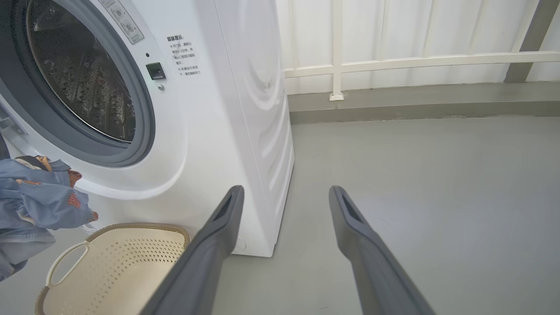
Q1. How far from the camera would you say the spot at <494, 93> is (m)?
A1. Around 0.906 metres.

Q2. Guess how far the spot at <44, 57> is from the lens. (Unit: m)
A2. Around 0.410 metres.

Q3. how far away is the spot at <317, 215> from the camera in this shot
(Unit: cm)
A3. Around 60.9 centimetres.

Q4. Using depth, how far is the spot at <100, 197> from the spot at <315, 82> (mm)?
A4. Around 993 millimetres.

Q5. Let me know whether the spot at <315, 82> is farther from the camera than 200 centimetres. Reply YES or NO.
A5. NO.

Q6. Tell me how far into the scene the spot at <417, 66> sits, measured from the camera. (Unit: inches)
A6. Around 36.8 inches.

